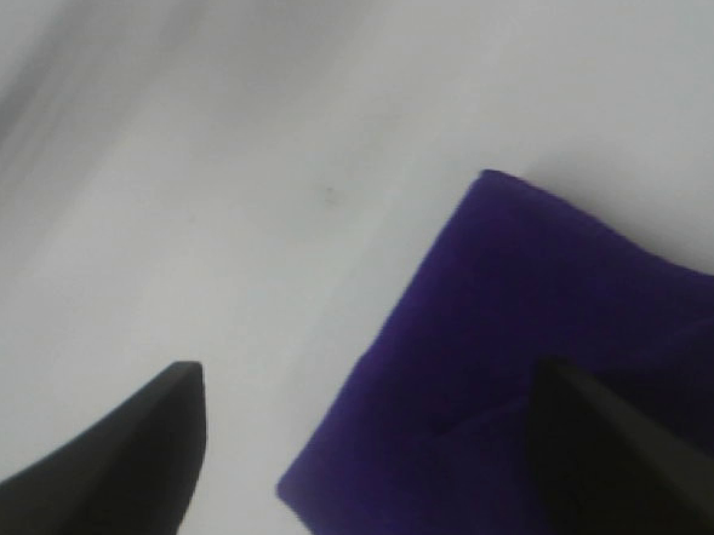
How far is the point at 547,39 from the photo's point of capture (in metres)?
0.204

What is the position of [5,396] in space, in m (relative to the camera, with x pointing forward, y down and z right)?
(0.251, 0.052, -0.142)

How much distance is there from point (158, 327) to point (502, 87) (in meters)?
0.153

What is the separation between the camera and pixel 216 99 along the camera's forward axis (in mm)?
246

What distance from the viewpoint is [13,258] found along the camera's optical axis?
265 millimetres

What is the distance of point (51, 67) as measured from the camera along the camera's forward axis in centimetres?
28.1

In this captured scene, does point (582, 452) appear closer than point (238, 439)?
Yes

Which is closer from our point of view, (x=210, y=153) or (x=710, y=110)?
(x=710, y=110)

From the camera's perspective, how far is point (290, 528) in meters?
0.200

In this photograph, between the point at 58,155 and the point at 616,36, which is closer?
the point at 616,36

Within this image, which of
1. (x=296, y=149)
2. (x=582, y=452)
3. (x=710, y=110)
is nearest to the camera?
(x=582, y=452)

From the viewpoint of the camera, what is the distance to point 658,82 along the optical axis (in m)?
0.189

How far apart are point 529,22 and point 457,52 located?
26 millimetres

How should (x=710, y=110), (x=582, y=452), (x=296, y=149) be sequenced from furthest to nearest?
1. (x=296, y=149)
2. (x=710, y=110)
3. (x=582, y=452)

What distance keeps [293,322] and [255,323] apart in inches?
0.60

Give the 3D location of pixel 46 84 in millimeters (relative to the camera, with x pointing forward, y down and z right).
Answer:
(280, -84, -142)

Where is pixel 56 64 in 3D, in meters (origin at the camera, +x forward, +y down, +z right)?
(0.280, -0.093, -0.138)

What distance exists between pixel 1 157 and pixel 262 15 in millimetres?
138

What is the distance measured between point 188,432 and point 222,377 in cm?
11.1

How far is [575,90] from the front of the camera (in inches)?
7.77

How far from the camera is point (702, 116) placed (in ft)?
0.600

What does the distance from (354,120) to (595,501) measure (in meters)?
0.162

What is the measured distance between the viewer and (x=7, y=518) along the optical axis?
0.226ft
